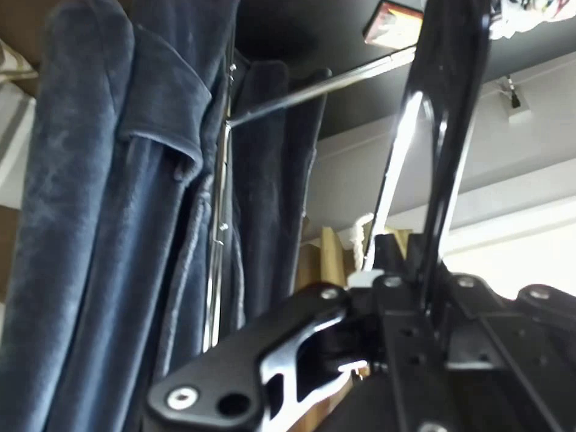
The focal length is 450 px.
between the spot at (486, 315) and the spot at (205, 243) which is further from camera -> spot at (205, 243)
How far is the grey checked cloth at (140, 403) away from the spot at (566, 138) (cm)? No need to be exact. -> grey checked cloth not visible
